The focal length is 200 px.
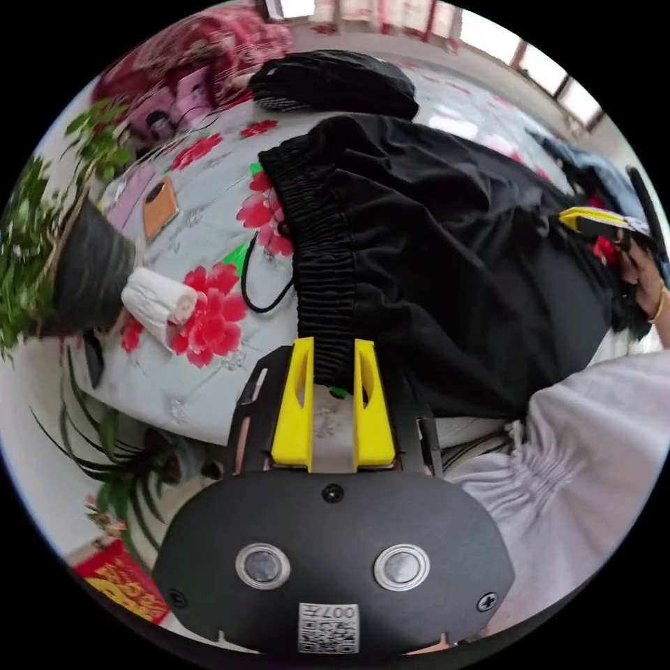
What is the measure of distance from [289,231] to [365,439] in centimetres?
22.9

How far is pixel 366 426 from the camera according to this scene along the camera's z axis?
0.071 meters

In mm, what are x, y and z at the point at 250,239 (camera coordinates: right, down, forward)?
(-109, -126, 211)

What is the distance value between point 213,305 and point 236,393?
107 mm

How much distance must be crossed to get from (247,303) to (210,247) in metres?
0.109

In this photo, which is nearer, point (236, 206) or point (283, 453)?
point (283, 453)

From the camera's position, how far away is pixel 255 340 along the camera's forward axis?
0.653 feet

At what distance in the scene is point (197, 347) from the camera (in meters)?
0.198

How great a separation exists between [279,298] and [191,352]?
0.128 metres

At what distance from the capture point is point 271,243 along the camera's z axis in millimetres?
210

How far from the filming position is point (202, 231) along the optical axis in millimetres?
214

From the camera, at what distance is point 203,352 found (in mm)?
197

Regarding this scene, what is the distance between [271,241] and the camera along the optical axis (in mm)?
210

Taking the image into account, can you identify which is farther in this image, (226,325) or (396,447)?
(226,325)

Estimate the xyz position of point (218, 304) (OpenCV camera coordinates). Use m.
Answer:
(-0.141, -0.042, 0.205)

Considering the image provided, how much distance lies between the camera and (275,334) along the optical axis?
0.200 m

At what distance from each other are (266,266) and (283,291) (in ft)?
0.130

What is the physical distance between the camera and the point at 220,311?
8.01 inches

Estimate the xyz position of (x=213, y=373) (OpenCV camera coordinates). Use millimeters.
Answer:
(-141, 37, 195)

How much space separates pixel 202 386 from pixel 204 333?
0.204 ft
